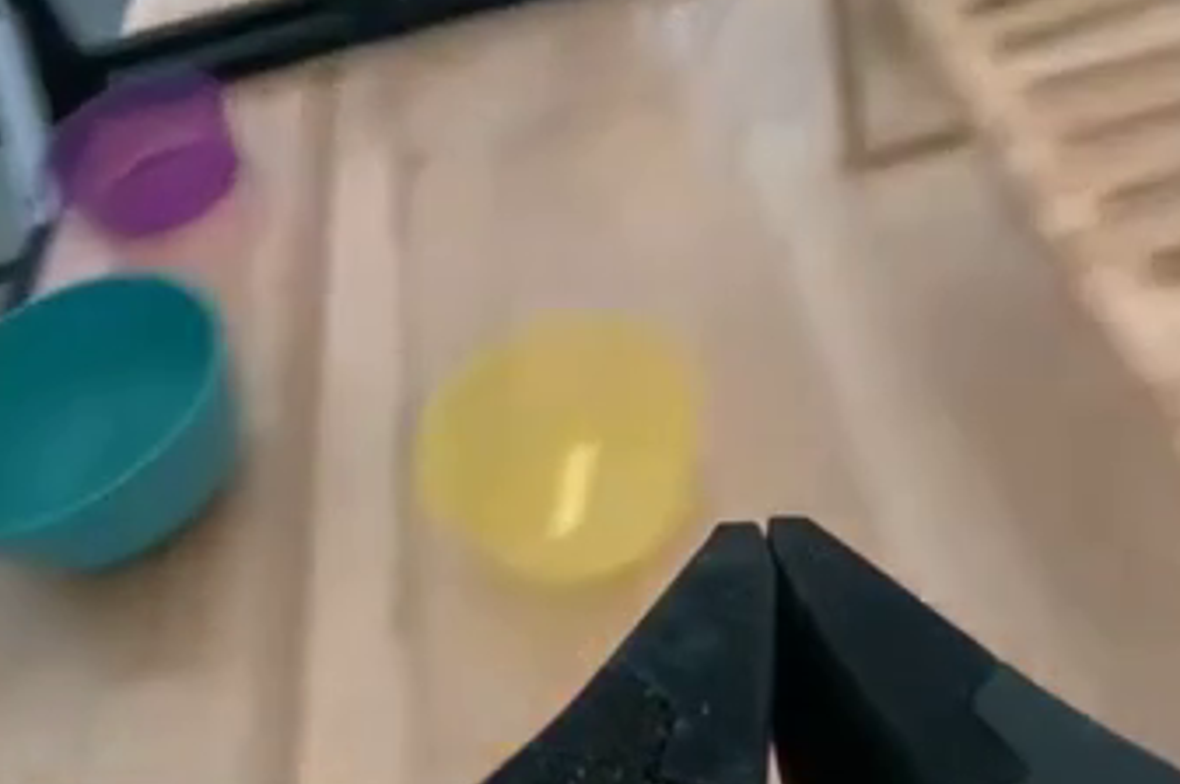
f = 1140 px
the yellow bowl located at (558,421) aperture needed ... 11.4 cm
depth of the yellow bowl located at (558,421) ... 49.7 cm
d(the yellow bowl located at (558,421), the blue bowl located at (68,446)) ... 23.6 cm
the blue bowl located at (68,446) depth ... 53.1 cm
